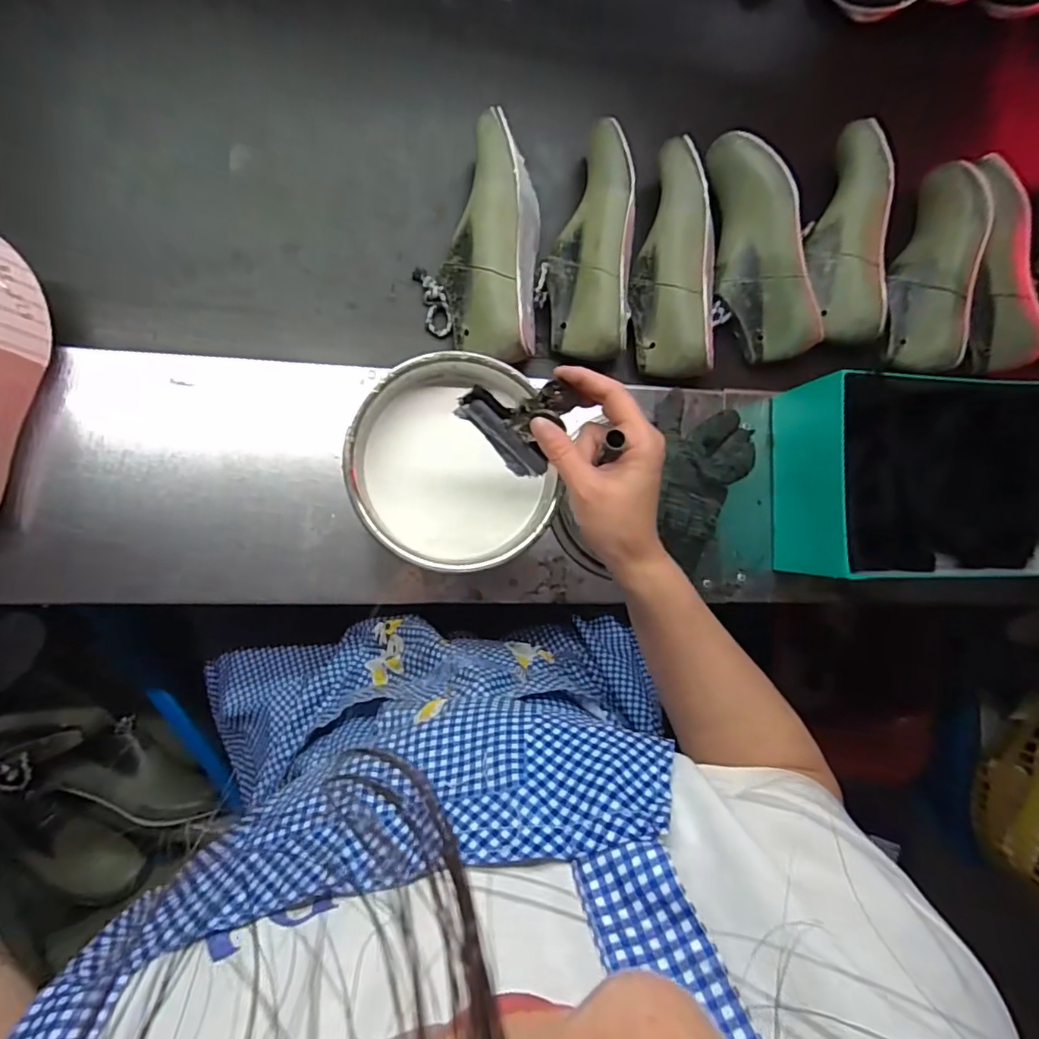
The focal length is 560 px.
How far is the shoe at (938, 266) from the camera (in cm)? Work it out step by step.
Opposite edges: (958, 160), (914, 372)
Physical span across the line of sight ≈ 24.5 cm
Apparent span = √((958 - 914)² + (372 - 160)²) = 217 px
Distance from the camera = focal length × physical span / apparent span = 560 × 24.5 / 217 = 63.2 cm
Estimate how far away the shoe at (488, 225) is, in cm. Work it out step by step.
Opposite edges: (493, 106), (485, 356)
Physical span across the line of sight ≈ 24.8 cm
Apparent span = √((493 - 485)² + (356 - 106)²) = 250 px
Distance from the camera = focal length × physical span / apparent span = 560 × 24.8 / 250 = 55.6 cm
